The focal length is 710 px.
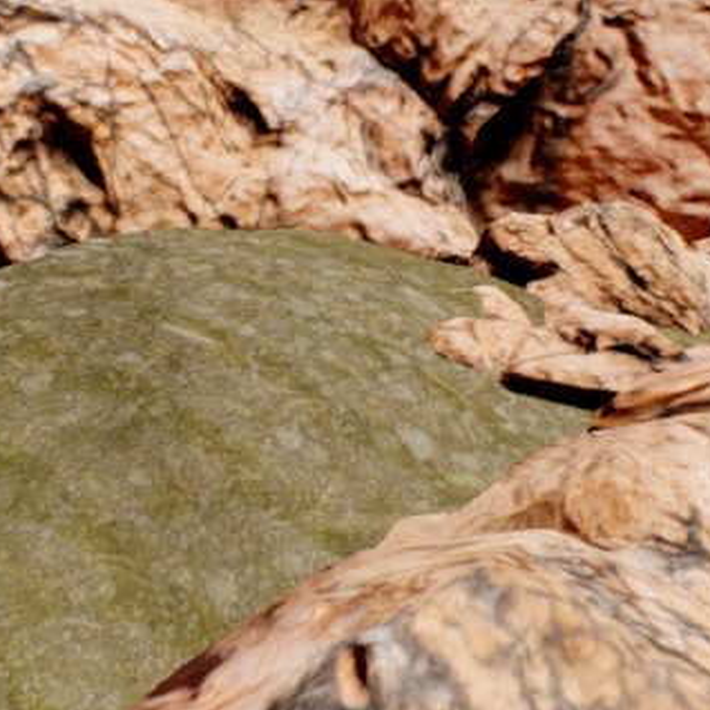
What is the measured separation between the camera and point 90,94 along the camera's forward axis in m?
26.0

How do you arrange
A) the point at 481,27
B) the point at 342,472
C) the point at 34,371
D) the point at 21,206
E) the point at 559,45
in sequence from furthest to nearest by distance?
1. the point at 559,45
2. the point at 481,27
3. the point at 21,206
4. the point at 34,371
5. the point at 342,472

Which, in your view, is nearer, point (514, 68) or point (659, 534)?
point (659, 534)

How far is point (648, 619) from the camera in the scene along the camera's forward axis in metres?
5.31

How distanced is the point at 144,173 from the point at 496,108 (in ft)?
63.7

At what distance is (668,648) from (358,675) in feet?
7.05

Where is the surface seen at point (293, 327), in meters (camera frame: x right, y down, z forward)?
(-1.77, -0.91, 20.44)

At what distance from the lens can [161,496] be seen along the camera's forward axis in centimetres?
1462

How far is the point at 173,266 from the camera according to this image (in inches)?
911

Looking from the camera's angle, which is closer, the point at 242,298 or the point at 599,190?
the point at 242,298

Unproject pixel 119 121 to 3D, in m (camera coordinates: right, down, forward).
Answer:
(-9.24, -9.22, 26.77)

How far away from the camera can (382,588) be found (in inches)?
225

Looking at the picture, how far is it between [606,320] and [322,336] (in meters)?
9.33

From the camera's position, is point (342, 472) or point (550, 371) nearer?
point (342, 472)

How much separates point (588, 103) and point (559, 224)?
1365 cm

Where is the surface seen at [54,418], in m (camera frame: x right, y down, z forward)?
(-7.02, 1.39, 16.76)

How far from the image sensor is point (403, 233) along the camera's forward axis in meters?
33.1

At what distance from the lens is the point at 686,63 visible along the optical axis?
3841cm

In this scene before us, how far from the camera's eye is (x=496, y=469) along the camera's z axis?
56.0 feet

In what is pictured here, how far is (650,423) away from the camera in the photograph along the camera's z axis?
1682 cm

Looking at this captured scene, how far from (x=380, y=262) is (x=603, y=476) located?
16.2 meters

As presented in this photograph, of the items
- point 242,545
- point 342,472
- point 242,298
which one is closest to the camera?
point 242,545

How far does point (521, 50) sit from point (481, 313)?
20.0m
